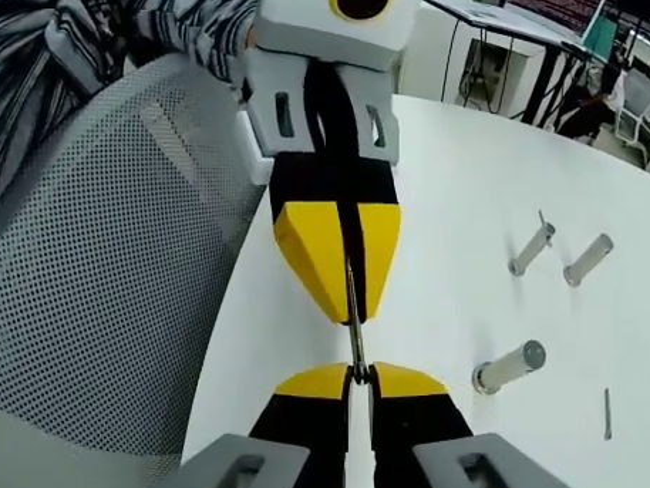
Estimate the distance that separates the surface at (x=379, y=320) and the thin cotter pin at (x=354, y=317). ~0.119m.
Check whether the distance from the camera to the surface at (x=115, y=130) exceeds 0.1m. Yes.
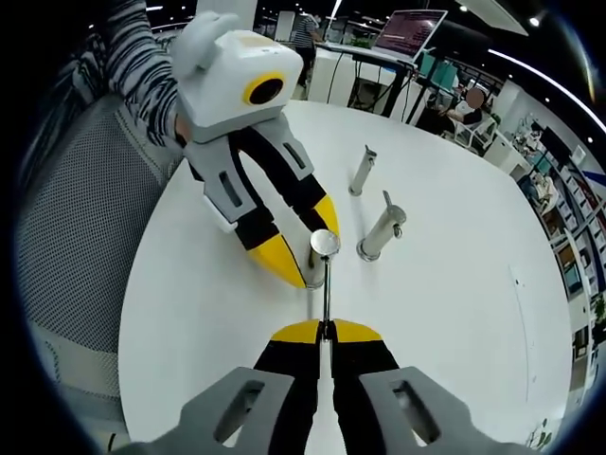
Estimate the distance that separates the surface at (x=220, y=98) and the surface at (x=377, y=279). ~0.198m.
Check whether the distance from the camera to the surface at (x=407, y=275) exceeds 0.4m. No.
